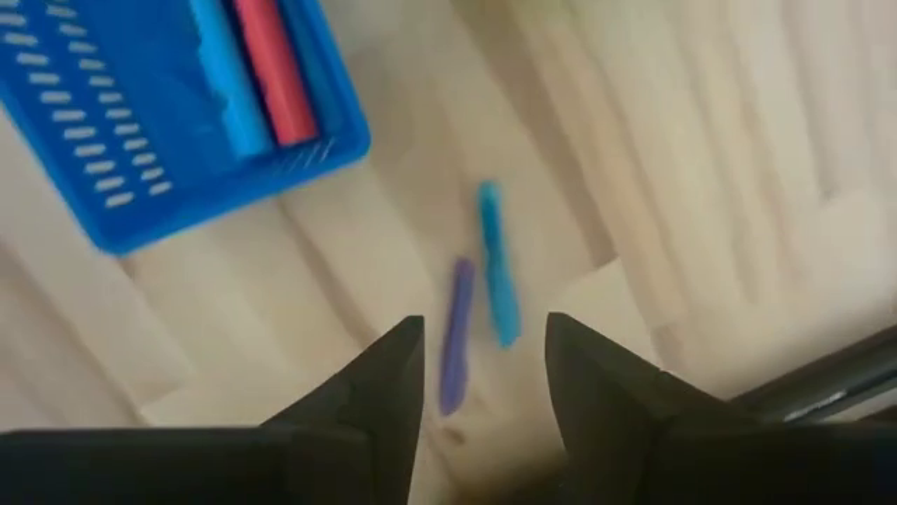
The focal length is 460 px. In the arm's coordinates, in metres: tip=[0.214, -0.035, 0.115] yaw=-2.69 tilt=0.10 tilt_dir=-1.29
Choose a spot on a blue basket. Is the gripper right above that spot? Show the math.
Blue basket: at (126, 167)
Going straight down, the gripper lands at: (460, 225)
Error right in the picture ≈ -0.146 m
Error up in the picture ≈ 0.033 m
Picture right, in the arm's axes = (cos(yaw), sin(yaw)) = (cos(-2.69), sin(-2.69)) = (-0.900, -0.436)
Picture up, in the arm's axes = (-sin(yaw), cos(yaw)) = (0.436, -0.900)
Move = error right · picture right + error up · picture up = -0.146 · (-0.900, -0.436) + 0.033 · (0.436, -0.900) = (0.146, 0.034) m
New position = tip + move = (0.214, -0.035) + (0.146, 0.034) = (0.360, -0.001) m
Length of the move = √(0.146² + 0.034²) = 0.150 m
Lined up (within 0.02 m)? 0.150 ≥ 0.02, so no
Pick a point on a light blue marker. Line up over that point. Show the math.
Light blue marker: at (494, 267)
Going straight down, the gripper lands at: (460, 225)
Error right in the picture ≈ 0.018 m
Error up in the picture ≈ -0.022 m
Picture right, in the arm's axes = (cos(yaw), sin(yaw)) = (cos(-2.69), sin(-2.69)) = (-0.900, -0.436)
Picture up, in the arm's axes = (-sin(yaw), cos(yaw)) = (0.436, -0.900)
Move = error right · picture right + error up · picture up = 0.018 · (-0.900, -0.436) + (-0.022) · (0.436, -0.900) = (-0.026, 0.012) m
New position = tip + move = (0.214, -0.035) + (-0.026, 0.012) = (0.188, -0.023) m
Length of the move = √((-0.026)² + 0.012²) = 0.029 m
Already lined up (within 0.02 m)? 0.029 ≥ 0.02, so no
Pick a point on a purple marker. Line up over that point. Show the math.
Purple marker: at (456, 337)
Going straight down, the gripper lands at: (460, 225)
Error right in the picture ≈ -0.002 m
Error up in the picture ≈ -0.062 m
Picture right, in the arm's axes = (cos(yaw), sin(yaw)) = (cos(-2.69), sin(-2.69)) = (-0.900, -0.436)
Picture up, in the arm's axes = (-sin(yaw), cos(yaw)) = (0.436, -0.900)
Move = error right · picture right + error up · picture up = -0.002 · (-0.900, -0.436) + (-0.062) · (0.436, -0.900) = (-0.025, 0.057) m
New position = tip + move = (0.214, -0.035) + (-0.025, 0.057) = (0.189, 0.022) m
Length of the move = √((-0.025)² + 0.057²) = 0.062 m
Already lined up (within 0.02 m)? 0.062 ≥ 0.02, so no
